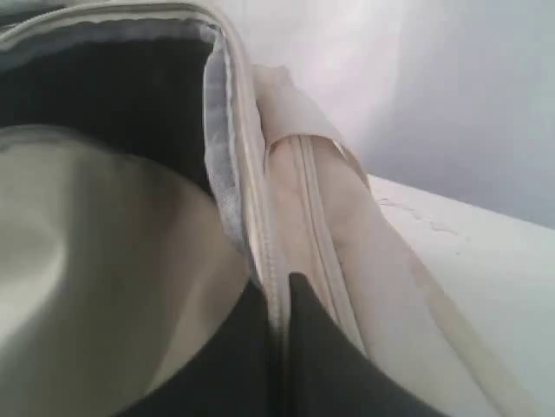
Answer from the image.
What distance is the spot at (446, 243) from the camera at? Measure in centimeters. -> 33.4 centimeters
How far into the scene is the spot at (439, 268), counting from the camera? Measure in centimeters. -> 31.8 centimeters
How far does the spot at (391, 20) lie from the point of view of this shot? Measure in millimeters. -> 350 millimeters
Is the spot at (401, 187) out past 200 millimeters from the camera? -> Yep
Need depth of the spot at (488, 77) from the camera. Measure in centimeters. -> 35.0 centimeters
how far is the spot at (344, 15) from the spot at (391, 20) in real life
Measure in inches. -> 1.6 inches
